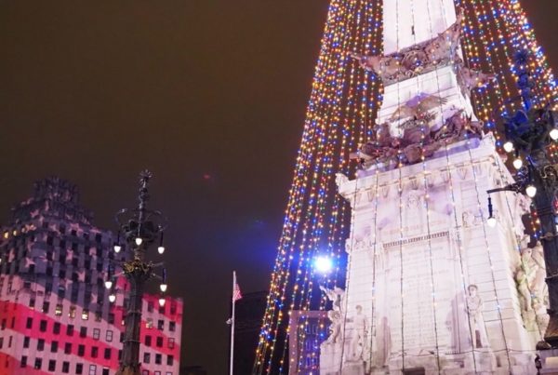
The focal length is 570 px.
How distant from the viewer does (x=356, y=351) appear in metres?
22.7

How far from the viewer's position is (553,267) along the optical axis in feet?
38.1

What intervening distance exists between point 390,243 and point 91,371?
48427mm

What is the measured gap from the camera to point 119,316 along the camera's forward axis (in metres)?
67.5

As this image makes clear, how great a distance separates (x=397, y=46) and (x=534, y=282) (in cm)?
1588

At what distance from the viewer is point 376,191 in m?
26.4

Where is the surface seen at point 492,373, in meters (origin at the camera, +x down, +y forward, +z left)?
(6.33, 19.27, -7.26)

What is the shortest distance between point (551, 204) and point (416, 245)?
1182cm

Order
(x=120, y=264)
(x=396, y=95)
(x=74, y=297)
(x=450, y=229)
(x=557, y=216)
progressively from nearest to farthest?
1. (x=557, y=216)
2. (x=120, y=264)
3. (x=450, y=229)
4. (x=396, y=95)
5. (x=74, y=297)

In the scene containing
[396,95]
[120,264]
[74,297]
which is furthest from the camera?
[74,297]

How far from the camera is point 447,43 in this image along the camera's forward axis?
29234mm

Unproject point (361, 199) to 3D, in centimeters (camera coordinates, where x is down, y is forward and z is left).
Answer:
(57, 2680, -390)

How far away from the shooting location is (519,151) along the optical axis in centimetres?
1353

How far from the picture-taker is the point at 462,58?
32.0m

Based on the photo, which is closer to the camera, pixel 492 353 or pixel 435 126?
pixel 492 353

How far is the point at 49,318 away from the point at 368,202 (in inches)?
1858

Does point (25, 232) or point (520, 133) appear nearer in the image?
point (520, 133)

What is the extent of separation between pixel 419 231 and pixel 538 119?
11.5 meters

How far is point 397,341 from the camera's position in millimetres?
22359

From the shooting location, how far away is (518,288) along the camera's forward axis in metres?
22.0

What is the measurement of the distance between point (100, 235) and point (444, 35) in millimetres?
55925

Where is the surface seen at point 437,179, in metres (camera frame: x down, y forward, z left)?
(-0.37, 24.94, -6.99)

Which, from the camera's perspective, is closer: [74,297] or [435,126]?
[435,126]
